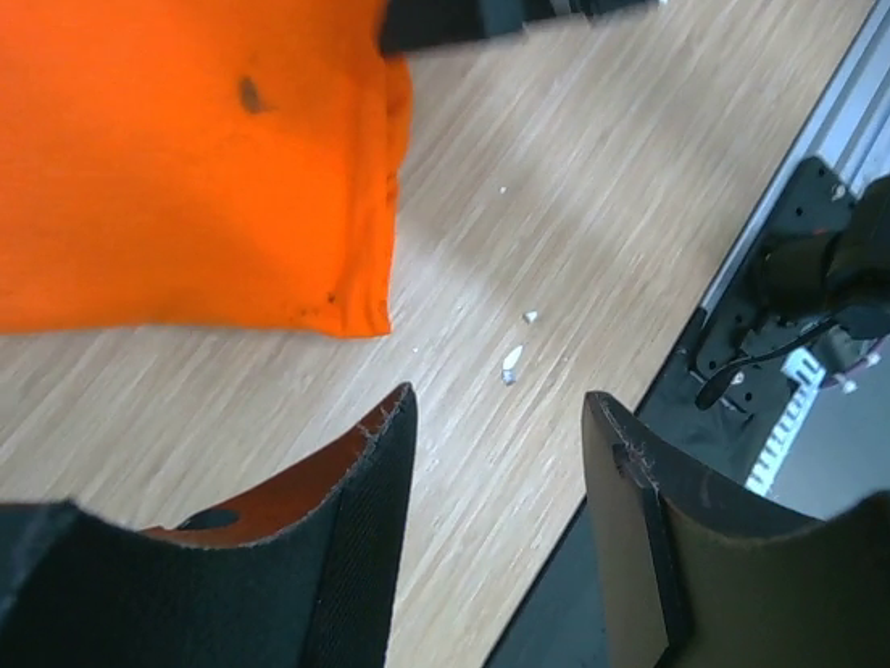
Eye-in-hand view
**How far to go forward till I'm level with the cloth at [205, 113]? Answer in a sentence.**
Measured along the approach axis, the fingertips are short of the cloth at [205, 113] by 7.8 inches.

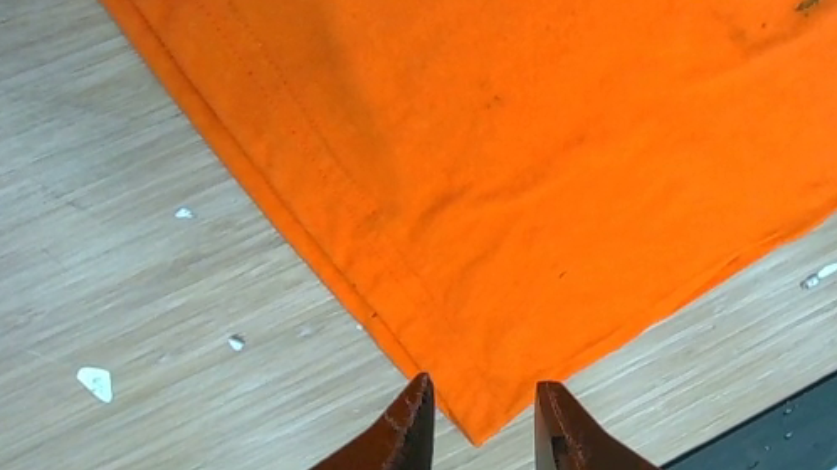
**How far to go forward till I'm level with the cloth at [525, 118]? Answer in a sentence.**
Measured along the approach axis, the fingertips are short of the cloth at [525, 118] by 4.5 inches.

